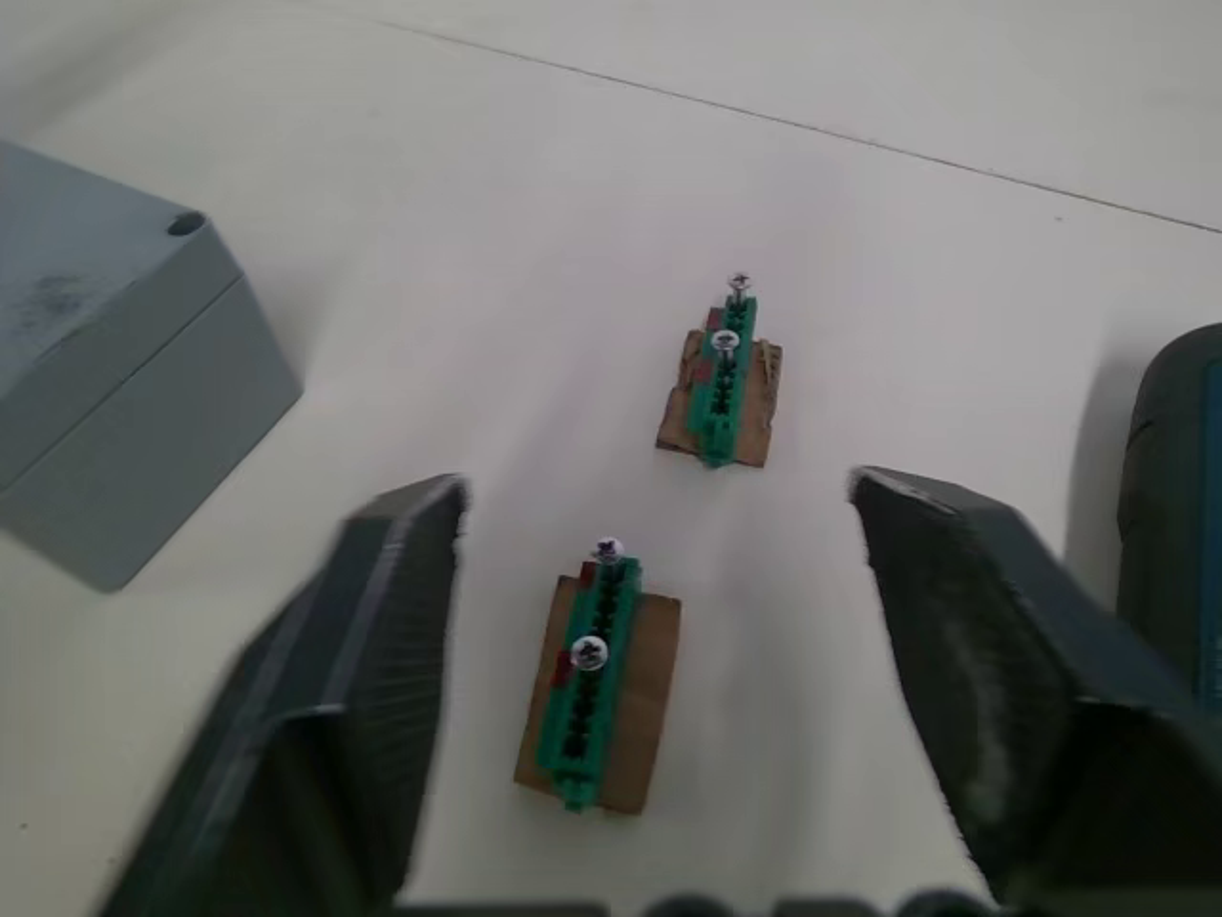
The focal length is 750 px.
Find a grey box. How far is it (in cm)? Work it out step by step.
Location: (146, 373)
Edges: (149, 195), (149, 556)
Apparent size = 556 - 195 = 361 px
Physical size ≈ 7.7 cm
Distance = focal length * physical size / apparent size = 750 * 7.7 / 361 = 16.0 cm
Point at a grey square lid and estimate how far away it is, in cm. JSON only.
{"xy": [100, 285], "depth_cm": 13.8}
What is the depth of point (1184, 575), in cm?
14.0
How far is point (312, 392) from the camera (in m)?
0.19
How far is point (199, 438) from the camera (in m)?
0.17
